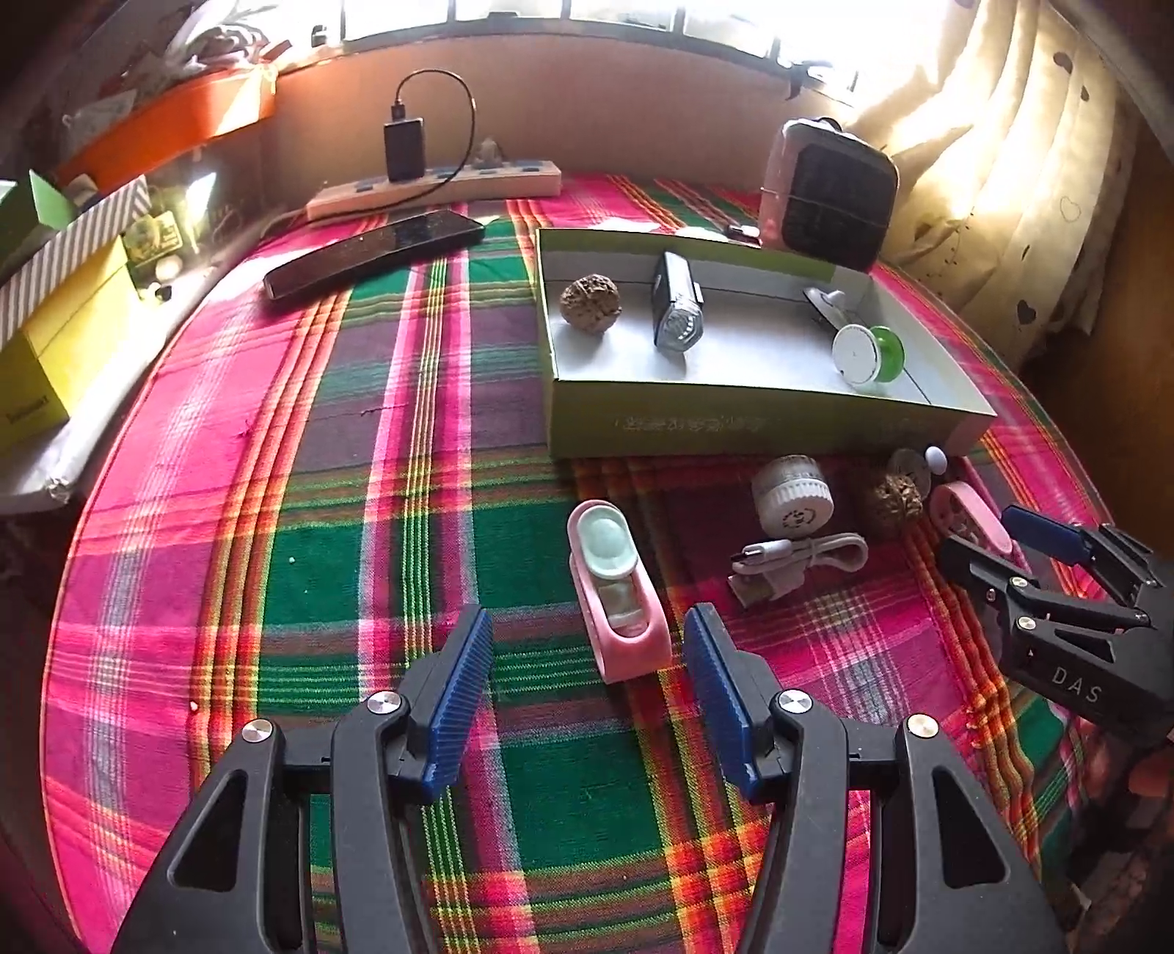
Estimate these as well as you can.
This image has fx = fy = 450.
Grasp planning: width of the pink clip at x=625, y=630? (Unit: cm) Close to 1.9 centimetres.
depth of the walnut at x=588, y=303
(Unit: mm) Approximately 189 millimetres.
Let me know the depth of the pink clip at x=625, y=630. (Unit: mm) 109 millimetres, roughly.
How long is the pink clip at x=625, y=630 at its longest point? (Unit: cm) Around 4.9 centimetres long.
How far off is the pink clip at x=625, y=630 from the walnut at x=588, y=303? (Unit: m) Estimated: 0.145 metres.
